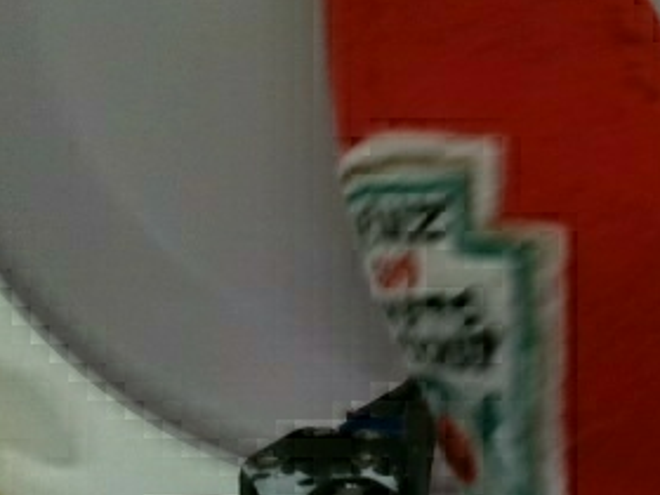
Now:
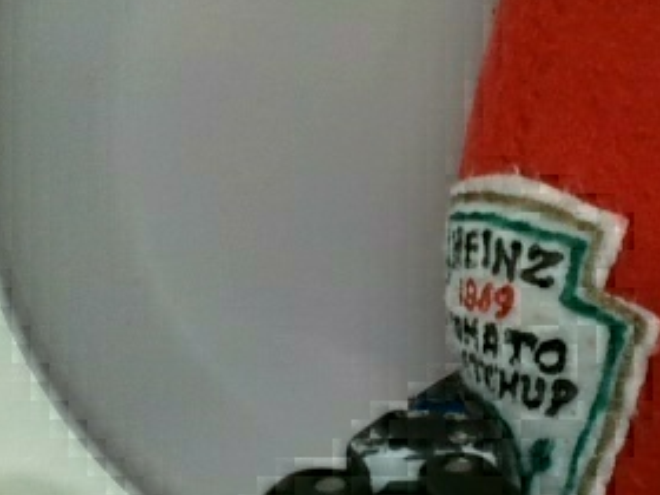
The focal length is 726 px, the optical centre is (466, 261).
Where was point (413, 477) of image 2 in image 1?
on the gripper
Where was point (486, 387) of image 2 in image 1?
moved
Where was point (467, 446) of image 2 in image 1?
on the gripper
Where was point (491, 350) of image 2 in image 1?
moved
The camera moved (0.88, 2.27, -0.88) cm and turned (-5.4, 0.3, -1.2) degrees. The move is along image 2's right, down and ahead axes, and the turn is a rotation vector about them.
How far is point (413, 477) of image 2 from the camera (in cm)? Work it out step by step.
Same point in image 1: it moves with the camera, so can't triangulate
Depth by eye ≈ 11.0 cm
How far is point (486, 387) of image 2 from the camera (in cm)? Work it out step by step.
Same point in image 1: it moved, so can't triangulate
Depth by eye ≈ 13.6 cm
